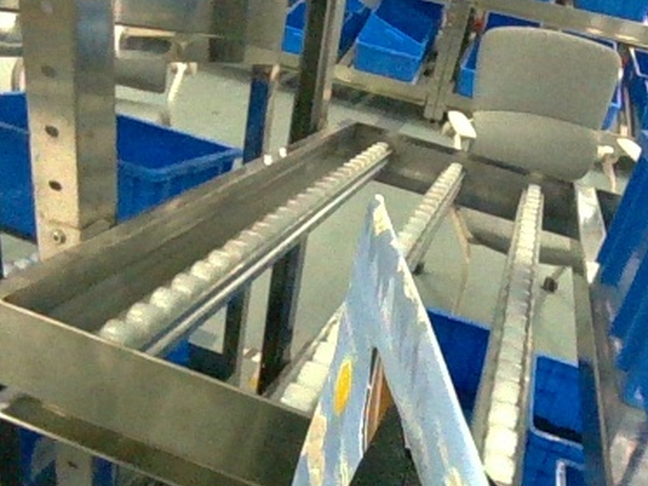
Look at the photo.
### distance the spot at pixel (82, 250) and the spot at pixel (497, 47)
Report lengths in inches. Roughly is fine. Number only.
55

### From where this photo was taken, how far away is the spot at pixel (497, 47) in inches? Roughly is fine. Number only.
69

### Measure the straight-line distance from the spot at pixel (73, 11) to the spot at pixel (294, 153). Report lengths in inches. Roughly is fine. Number only.
20

### camera to the spot at pixel (629, 386) distance pls
Report lengths in inches. Roughly is fine. Number only.
22

### I'd like the distance from the camera to the spot at pixel (73, 11). Report lengths in inches. Roughly is fine. Number only.
21

### So how much further back is the spot at pixel (419, 216) than the spot at pixel (82, 250), then in inches? Roughly is fine. Number only.
14

